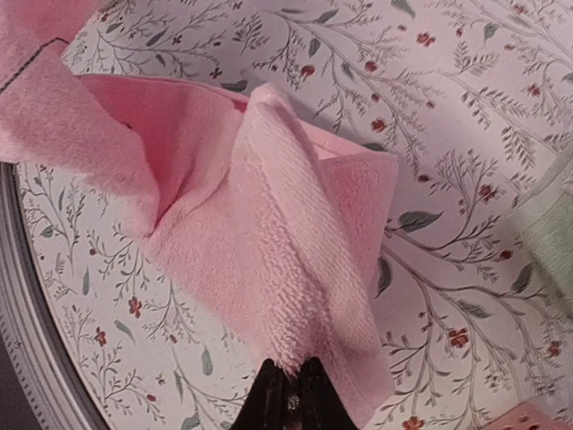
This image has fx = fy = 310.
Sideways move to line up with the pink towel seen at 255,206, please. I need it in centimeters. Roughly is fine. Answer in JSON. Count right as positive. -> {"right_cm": -1}
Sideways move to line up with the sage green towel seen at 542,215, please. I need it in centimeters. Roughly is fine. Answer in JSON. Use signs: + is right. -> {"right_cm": 17}
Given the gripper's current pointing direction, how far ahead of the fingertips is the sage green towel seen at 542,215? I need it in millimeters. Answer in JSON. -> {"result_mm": 74}
